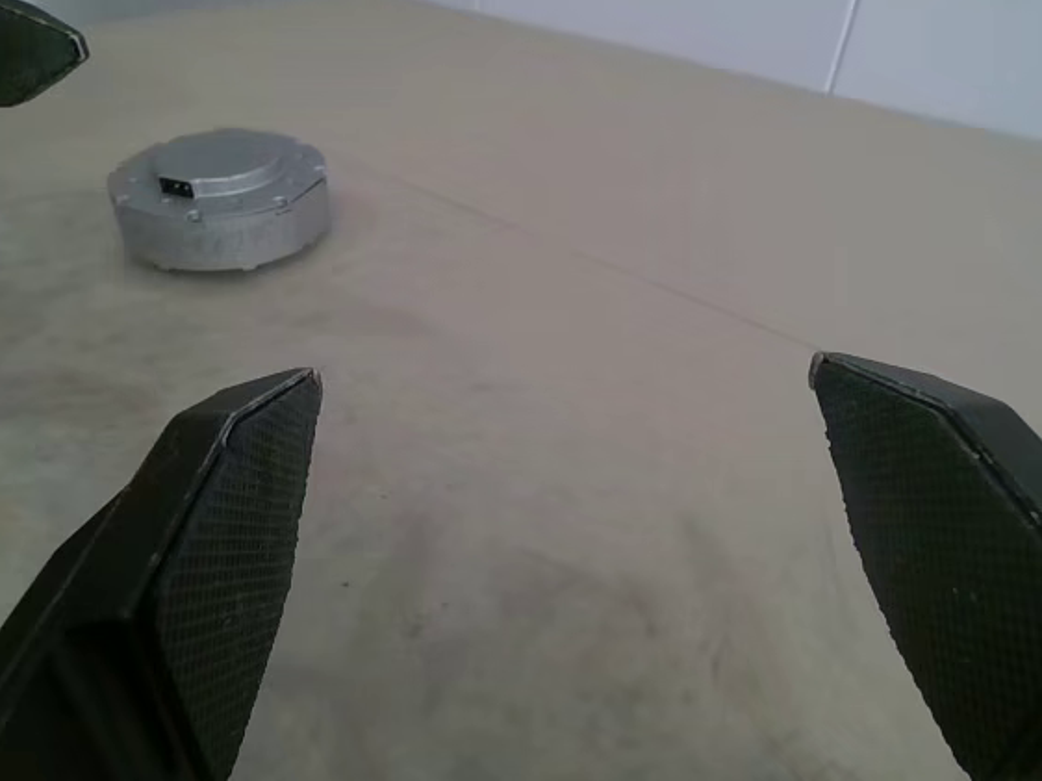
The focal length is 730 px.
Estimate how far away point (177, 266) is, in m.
0.300
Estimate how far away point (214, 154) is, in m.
0.315
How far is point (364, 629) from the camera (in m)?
0.178
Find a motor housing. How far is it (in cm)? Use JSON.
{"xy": [217, 197], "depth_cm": 29.8}
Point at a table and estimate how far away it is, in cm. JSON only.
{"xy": [660, 446], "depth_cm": 23.5}
